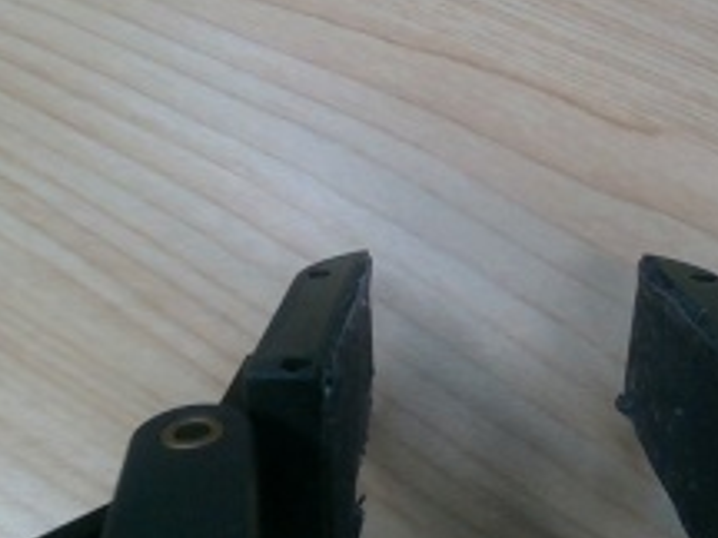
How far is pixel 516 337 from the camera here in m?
0.118

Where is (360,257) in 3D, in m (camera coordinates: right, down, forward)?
(0.000, -0.002, 0.097)

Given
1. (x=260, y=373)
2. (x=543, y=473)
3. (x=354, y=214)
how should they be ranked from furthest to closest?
1. (x=354, y=214)
2. (x=543, y=473)
3. (x=260, y=373)

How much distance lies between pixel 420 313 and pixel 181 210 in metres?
0.048

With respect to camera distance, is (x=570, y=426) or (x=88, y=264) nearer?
(x=570, y=426)

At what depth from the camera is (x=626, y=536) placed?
10.3 centimetres

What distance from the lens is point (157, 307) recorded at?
12.8 cm

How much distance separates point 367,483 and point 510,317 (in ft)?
0.118

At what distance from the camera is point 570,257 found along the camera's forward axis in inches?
4.88

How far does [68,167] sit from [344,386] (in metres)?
0.090

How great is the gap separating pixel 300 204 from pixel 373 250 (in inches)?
0.65

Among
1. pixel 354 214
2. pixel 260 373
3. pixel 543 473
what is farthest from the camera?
pixel 354 214

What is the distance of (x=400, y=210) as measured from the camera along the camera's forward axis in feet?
0.431

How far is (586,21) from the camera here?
0.147 m

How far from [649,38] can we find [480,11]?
0.116ft

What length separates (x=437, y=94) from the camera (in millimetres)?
142

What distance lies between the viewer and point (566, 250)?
0.125m

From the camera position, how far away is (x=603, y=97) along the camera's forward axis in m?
0.138

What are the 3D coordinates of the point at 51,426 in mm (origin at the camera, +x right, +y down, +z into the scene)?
(-49, 25, 120)

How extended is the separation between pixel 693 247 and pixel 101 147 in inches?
4.41

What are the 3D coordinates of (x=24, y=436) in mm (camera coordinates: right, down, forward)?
(-53, 27, 120)

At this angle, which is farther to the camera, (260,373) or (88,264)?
(88,264)
